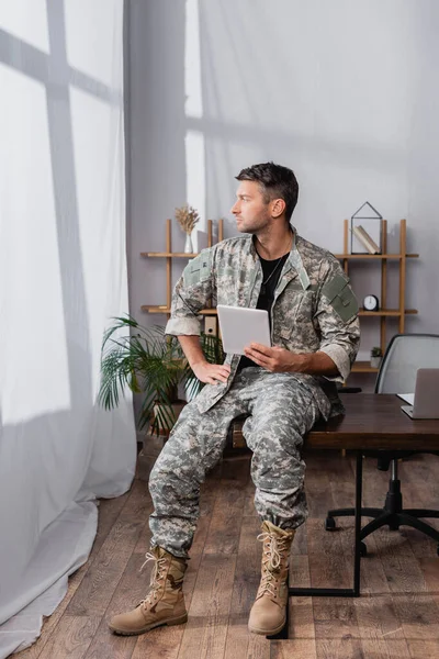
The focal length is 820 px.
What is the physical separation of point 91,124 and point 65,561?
6.55 feet

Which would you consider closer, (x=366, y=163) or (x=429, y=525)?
(x=429, y=525)

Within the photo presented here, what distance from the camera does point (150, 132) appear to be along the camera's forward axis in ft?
16.3

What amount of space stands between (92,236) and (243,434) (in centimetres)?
161

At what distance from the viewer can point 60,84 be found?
132 inches

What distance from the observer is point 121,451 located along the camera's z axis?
4.25 metres

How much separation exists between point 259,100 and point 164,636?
3349mm

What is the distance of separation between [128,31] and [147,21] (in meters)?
0.13

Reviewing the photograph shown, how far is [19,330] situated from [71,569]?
2.95ft

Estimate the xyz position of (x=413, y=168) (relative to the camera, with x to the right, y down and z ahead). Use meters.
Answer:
(1.15, -0.96, 4.89)

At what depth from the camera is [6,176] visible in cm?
266

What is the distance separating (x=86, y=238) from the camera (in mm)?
3758

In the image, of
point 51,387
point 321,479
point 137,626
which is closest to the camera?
point 137,626

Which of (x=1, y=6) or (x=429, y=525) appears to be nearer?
(x=1, y=6)

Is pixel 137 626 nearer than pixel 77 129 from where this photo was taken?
Yes

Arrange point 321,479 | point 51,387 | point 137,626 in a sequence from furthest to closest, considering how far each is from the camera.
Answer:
point 321,479
point 51,387
point 137,626

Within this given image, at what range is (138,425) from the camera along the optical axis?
5.05m

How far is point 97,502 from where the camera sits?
3879 millimetres

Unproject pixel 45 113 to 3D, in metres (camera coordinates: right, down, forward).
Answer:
(-0.66, -0.82, 3.13)

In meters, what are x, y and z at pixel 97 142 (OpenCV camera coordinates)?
(-0.59, -0.90, 3.95)

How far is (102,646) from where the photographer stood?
242 centimetres

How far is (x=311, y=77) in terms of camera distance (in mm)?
4871

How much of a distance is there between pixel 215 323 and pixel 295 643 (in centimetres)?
254
